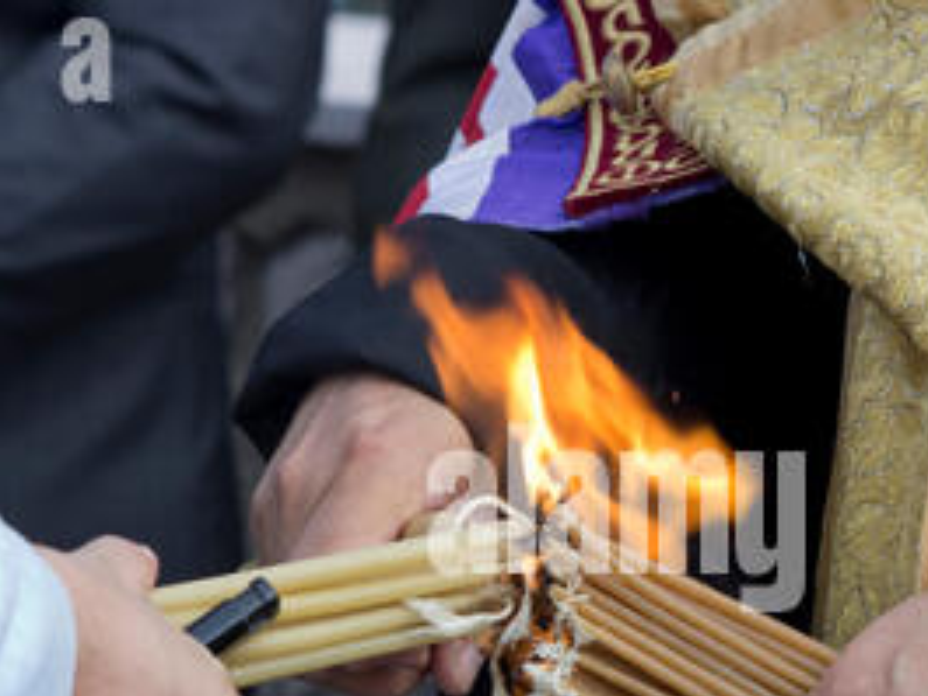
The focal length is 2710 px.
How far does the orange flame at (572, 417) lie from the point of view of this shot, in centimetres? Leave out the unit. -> 67.6
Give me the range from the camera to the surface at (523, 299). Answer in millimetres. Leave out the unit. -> 683
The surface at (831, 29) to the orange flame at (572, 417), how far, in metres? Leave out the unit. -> 0.116
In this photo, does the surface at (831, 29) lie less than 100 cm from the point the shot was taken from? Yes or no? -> Yes.
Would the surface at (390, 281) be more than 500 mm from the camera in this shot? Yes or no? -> Yes.
